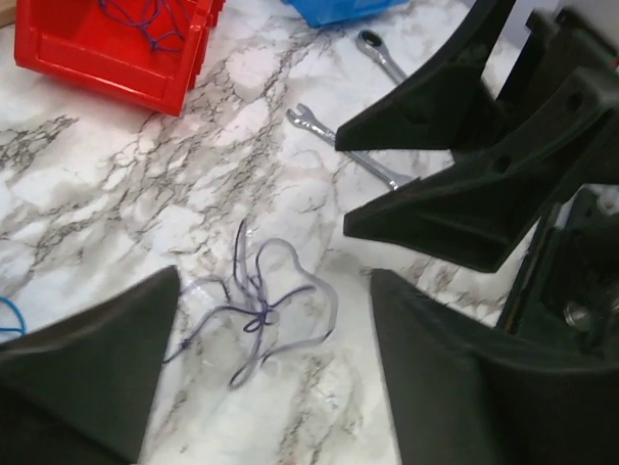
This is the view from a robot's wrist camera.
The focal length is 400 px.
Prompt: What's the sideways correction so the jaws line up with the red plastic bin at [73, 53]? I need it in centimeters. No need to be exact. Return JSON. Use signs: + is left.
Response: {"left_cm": 15}

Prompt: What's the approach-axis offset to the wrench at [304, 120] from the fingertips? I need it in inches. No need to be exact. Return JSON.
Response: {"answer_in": 10}

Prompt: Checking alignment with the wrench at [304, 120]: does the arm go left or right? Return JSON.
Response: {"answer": "right"}

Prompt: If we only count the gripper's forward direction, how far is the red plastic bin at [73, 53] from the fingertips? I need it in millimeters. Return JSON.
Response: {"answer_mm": 199}

